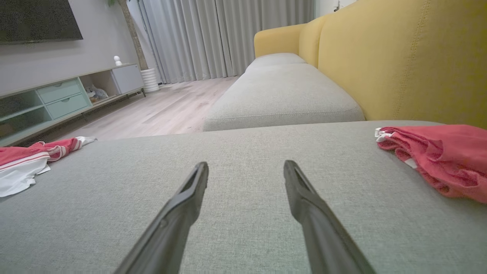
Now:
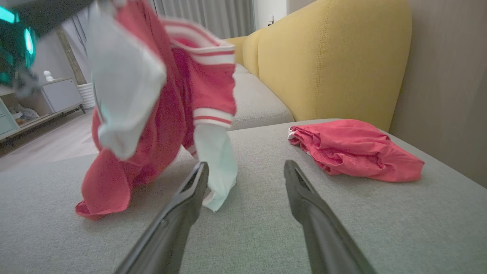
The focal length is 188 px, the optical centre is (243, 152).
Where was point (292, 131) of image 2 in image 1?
[386, 133]
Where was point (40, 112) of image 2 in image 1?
[109, 93]
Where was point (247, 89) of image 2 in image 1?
[308, 80]
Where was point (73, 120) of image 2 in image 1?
[135, 102]
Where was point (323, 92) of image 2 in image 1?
[412, 87]
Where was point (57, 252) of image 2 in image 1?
[126, 237]
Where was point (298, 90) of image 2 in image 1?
[376, 84]
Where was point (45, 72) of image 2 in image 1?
[115, 57]
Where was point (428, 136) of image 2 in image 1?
out of view
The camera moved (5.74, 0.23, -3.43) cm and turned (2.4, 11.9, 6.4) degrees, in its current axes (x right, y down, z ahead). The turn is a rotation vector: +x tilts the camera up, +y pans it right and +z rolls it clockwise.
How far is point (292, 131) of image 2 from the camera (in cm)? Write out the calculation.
Match in image 1: (386, 133)
Lens distortion: small
Without the rotation = (386, 133) rotated by (-2.4, -11.9, -6.4) degrees = (330, 131)
Disparity in x = 330 - 292 = 38 px
Pixels from centre = 330 - 243 = 87 px
Depth = (focal length × move right - pixels from centre × move ahead) / disparity = (188 × 5.74 - 87 × (-3.43)) / 38 = (1079.12 - (-298.41)) / 38 = 1377.53 / 38 = 36.3 cm
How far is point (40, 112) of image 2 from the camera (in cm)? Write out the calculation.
Match in image 1: (109, 93)
Lens distortion: too large to triangulate
Depth by eye ≈ 207.6 cm
